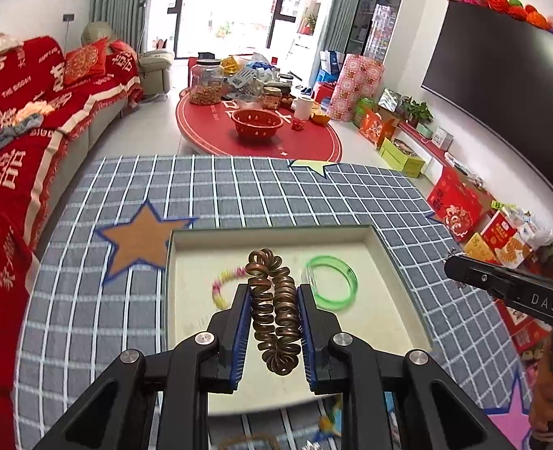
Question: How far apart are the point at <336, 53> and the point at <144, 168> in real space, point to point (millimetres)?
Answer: 3084

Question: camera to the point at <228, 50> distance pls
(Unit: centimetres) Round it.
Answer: 357

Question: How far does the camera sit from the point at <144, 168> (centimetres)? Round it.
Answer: 42

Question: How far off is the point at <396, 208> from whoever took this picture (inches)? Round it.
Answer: 19

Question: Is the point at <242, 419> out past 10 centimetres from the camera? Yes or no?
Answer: Yes

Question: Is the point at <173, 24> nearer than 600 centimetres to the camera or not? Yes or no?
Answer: Yes

